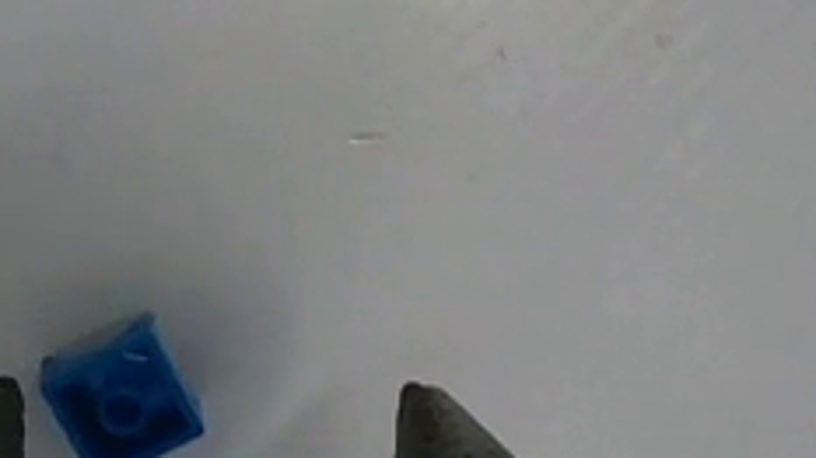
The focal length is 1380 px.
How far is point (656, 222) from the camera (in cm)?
18.5
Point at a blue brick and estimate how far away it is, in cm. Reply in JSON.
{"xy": [120, 400], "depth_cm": 17.8}
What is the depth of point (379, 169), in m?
0.179
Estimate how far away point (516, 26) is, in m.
0.175
